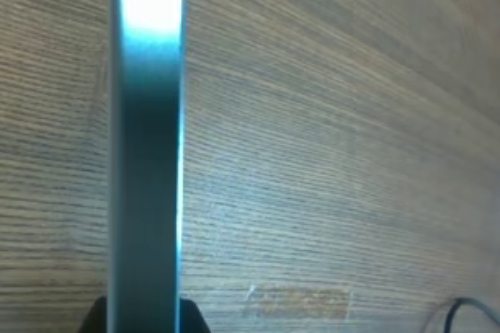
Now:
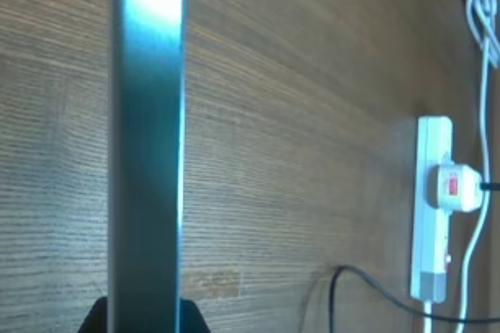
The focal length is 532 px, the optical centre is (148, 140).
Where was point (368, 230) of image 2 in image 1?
[497, 262]
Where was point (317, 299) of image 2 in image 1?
[432, 332]
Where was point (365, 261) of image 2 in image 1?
[491, 297]
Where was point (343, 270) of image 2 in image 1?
[464, 303]
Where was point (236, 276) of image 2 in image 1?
[344, 297]
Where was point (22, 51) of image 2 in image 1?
hidden
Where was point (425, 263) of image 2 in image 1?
out of view
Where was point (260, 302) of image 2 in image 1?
[370, 328]
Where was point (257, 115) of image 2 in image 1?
[380, 123]
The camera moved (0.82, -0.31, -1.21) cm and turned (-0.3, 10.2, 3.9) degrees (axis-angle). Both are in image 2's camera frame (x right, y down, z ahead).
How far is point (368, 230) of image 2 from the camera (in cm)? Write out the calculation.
In image 1: (497, 262)
Lens distortion: too large to triangulate
Estimated depth ≈ 48.3 cm
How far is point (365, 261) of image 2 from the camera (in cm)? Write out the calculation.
In image 1: (491, 297)
Lens distortion: too large to triangulate
Estimated depth ≈ 47.9 cm
